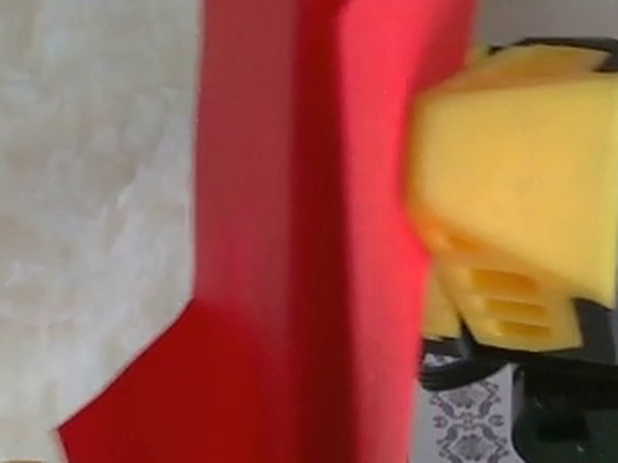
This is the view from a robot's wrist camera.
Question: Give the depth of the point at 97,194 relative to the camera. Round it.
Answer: 37 centimeters

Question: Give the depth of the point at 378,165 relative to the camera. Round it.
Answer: 9 centimeters

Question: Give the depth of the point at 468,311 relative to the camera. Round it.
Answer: 13 centimeters

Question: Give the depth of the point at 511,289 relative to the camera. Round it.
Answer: 12 centimeters

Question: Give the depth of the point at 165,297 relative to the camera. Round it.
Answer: 42 centimeters

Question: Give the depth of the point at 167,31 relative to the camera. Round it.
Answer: 45 centimeters

